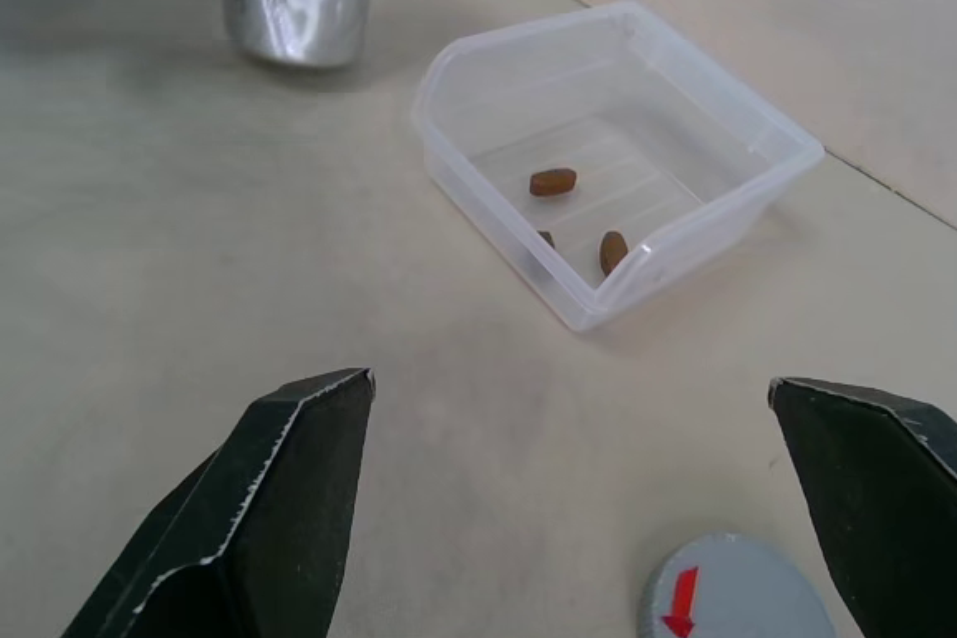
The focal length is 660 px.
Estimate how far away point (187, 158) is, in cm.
22.5
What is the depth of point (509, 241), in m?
0.220
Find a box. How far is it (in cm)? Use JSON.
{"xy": [697, 232], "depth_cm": 20.0}
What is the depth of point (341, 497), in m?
0.089
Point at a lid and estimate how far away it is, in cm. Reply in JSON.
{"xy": [735, 618], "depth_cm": 16.5}
